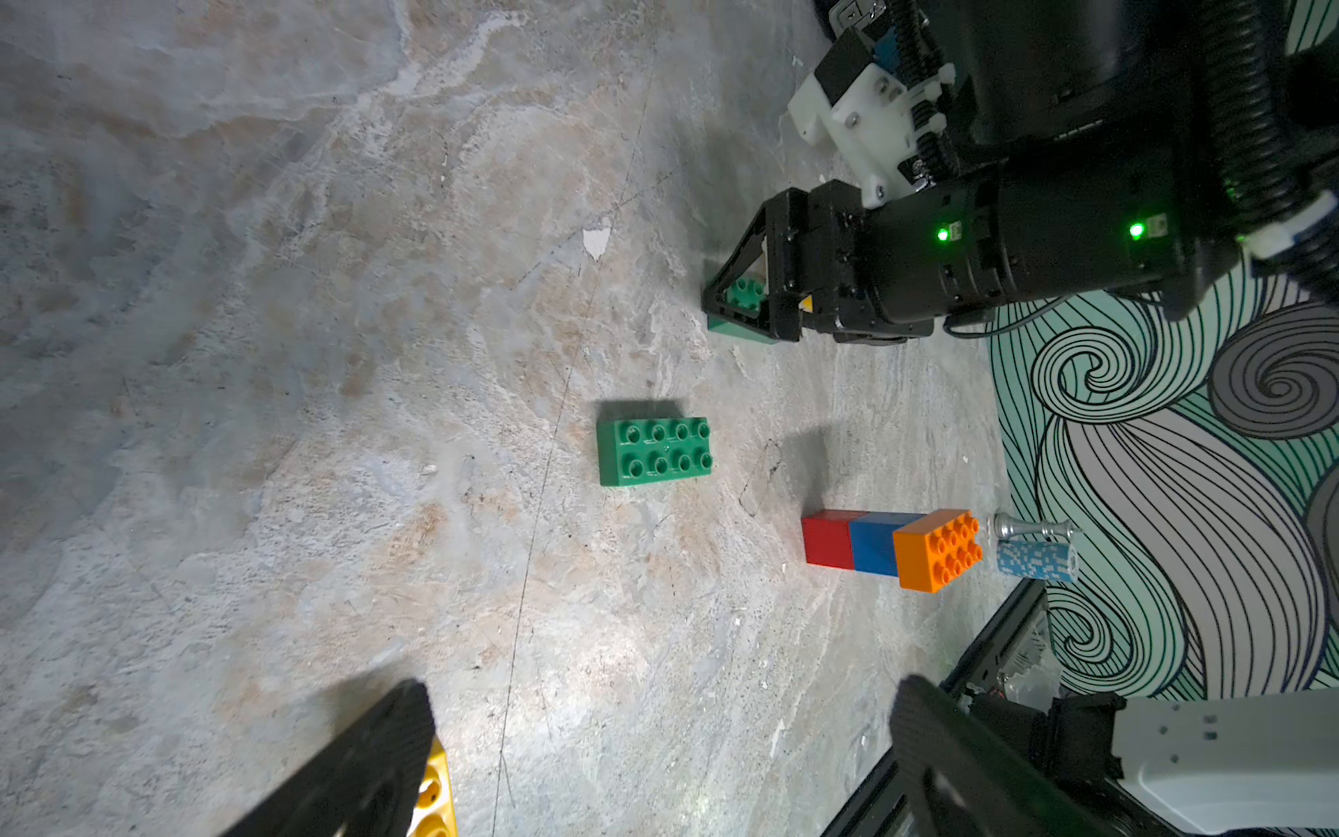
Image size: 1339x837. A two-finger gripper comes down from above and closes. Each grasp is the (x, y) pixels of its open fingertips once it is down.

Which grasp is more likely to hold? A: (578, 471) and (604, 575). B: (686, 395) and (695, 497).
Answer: B

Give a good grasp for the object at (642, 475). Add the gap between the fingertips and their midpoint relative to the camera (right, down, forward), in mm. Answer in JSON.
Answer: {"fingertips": [[646, 401], [654, 499]], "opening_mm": 52, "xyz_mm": [-6, 12, 267]}

